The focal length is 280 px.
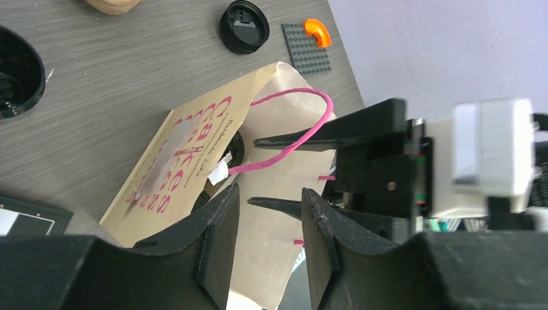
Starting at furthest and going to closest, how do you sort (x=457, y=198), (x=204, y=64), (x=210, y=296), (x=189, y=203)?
(x=204, y=64) → (x=189, y=203) → (x=457, y=198) → (x=210, y=296)

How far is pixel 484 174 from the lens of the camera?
0.118m

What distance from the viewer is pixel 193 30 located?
0.508 m

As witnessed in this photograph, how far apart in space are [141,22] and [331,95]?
0.470 meters

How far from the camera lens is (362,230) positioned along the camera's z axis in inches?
3.36

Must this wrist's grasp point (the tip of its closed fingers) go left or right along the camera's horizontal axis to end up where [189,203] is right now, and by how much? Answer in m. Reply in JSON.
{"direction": "left", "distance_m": 0.059}

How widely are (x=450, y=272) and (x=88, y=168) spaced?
45.9 centimetres

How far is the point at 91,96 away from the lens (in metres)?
0.401

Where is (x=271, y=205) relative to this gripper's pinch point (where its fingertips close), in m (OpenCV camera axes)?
(0.000, 0.020, 0.069)

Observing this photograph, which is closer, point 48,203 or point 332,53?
point 48,203

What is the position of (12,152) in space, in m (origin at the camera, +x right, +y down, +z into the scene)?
(-0.326, -0.005, 0.344)

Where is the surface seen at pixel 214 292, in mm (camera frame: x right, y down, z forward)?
(-18, 42, 86)

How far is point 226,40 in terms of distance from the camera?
1.740 feet

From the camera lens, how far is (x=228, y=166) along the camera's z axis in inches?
15.63

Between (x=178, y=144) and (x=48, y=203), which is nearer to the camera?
(x=178, y=144)

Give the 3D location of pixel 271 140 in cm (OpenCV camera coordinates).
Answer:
(-0.2, -1.3, 22.8)

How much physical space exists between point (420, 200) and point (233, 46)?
18.41 inches

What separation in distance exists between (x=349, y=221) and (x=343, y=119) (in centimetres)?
11.9

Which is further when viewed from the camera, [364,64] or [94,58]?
[364,64]

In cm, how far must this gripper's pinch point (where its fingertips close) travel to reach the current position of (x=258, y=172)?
23.8

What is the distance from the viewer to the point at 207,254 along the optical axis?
76 mm

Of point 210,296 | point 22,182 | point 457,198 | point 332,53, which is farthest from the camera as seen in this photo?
point 332,53

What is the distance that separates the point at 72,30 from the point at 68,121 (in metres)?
0.133

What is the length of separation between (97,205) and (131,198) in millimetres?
85

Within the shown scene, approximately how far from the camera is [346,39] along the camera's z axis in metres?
0.806

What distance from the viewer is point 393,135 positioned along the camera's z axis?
0.180 meters

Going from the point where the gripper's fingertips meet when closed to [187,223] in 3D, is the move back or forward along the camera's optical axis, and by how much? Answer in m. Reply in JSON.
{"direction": "back", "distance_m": 0.058}
